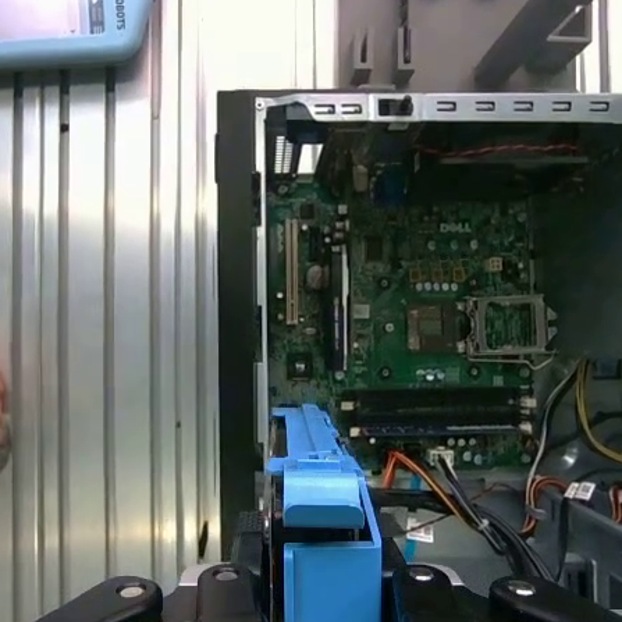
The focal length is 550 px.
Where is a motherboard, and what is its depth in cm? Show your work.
Position in the image: (409, 320)
Edge pixels: (406, 201), (406, 447)
Apparent size = 447 − 201 = 246 px
Real size ≈ 20.4 cm
Distance = focal length × real size / apparent size = 550 × 20.4 / 246 = 45.6 cm
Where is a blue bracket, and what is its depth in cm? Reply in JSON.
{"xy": [331, 576], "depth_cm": 12.0}
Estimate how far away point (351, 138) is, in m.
0.348
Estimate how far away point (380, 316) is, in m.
0.461
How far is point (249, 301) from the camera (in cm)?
30.3
